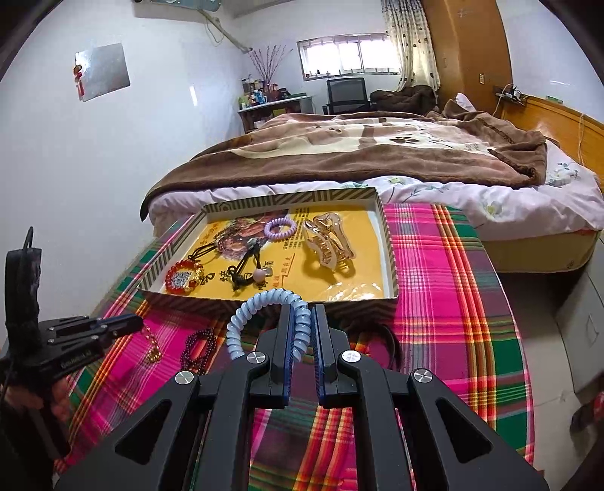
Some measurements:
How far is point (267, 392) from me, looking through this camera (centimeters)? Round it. approximately 6 cm
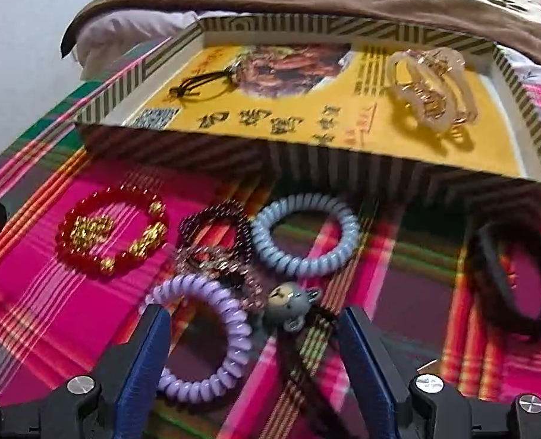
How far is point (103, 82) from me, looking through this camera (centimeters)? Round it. approximately 36 cm
